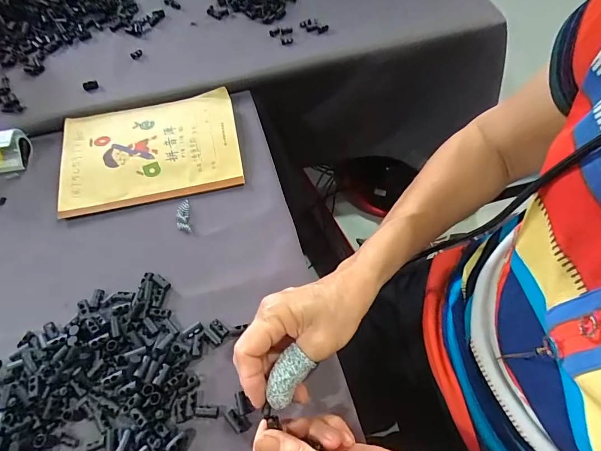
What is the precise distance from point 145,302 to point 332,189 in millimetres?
563

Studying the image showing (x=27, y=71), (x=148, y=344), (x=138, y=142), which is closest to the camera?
(x=148, y=344)

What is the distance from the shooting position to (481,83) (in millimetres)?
632

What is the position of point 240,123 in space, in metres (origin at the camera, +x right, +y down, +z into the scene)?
(-0.077, -0.130, 0.467)

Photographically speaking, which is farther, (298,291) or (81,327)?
(81,327)

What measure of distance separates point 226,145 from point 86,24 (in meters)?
0.34

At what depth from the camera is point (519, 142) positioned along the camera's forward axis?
0.32 meters

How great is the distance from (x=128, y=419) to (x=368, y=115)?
0.54 m

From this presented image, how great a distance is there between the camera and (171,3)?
0.58 metres

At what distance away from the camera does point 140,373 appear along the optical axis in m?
0.30

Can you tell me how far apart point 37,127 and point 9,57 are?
153mm

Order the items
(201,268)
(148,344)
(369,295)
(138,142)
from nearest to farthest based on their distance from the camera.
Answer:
(369,295) < (148,344) < (201,268) < (138,142)

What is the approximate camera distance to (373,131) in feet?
2.18

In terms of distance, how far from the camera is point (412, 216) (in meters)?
0.32

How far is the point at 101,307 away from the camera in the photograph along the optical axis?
0.35 m

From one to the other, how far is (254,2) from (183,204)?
0.35 meters

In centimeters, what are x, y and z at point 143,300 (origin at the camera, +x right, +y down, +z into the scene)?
(-14.8, 7.1, 34.2)

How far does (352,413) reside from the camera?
301mm

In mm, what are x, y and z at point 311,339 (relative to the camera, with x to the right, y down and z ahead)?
(8, 81, 259)

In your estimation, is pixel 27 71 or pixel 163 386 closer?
pixel 163 386

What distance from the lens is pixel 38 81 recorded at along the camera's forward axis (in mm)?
491

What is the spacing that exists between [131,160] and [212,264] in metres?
0.17

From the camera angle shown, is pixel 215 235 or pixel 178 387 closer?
pixel 178 387
